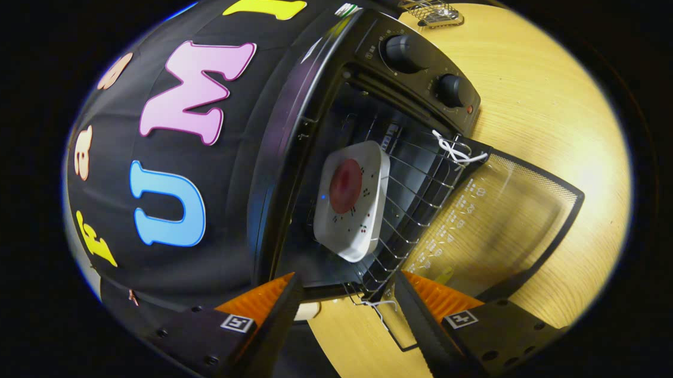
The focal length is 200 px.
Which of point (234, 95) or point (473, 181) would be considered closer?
point (473, 181)

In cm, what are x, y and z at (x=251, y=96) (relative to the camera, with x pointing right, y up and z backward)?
(-24.7, 30.7, -46.5)

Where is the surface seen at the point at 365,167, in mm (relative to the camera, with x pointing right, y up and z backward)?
(33, 29, -227)

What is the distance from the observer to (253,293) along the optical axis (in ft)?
0.339

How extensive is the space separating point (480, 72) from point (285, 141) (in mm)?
292

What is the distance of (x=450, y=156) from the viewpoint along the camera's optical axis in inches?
6.33

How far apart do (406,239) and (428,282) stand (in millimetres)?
89

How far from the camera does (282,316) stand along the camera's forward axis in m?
0.088

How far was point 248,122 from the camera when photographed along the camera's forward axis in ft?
1.624

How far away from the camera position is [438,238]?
8.46 inches

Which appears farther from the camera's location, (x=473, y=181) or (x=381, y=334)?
(x=381, y=334)

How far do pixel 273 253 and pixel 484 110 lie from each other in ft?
0.981

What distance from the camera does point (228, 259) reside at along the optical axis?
61.1cm

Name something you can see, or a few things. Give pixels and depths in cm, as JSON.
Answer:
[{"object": "lowered oven door", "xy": [499, 225], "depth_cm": 15.0}]

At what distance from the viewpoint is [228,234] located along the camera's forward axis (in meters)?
0.587

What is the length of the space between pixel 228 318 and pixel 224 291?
84.5 centimetres

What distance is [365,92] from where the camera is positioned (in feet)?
0.409
